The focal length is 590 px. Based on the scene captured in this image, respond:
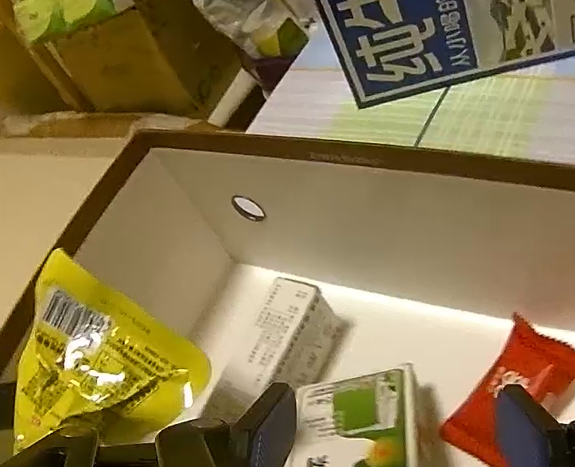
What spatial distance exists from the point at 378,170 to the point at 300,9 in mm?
788

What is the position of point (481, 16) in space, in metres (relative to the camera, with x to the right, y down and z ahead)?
(0.122, -0.143, 0.353)

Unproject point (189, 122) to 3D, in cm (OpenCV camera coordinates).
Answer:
(-18.1, -19.9, 105.9)

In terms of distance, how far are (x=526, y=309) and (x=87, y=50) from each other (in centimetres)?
100.8

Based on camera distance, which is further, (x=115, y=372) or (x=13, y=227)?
(x=13, y=227)

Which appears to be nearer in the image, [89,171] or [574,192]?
[574,192]

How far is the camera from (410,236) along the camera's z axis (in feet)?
0.833

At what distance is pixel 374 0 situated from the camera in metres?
0.350

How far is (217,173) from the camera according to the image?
291 millimetres

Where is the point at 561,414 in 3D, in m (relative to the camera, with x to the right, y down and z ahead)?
(0.120, 0.081, 0.234)

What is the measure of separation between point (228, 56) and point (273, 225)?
0.910 metres

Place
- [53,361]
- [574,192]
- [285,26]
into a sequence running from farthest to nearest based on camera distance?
[285,26] > [53,361] > [574,192]

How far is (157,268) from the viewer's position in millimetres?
319

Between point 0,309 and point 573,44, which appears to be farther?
point 0,309

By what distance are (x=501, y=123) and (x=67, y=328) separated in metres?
0.288

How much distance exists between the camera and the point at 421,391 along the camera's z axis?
0.271m

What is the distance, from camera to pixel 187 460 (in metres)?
0.084

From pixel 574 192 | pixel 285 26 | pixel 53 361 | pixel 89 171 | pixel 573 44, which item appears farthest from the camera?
pixel 89 171

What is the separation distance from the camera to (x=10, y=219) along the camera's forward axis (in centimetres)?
113.4

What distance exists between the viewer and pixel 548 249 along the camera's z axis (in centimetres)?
21.2

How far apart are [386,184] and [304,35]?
2.549ft

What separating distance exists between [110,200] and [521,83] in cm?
27.7

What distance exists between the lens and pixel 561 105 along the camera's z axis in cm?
34.9
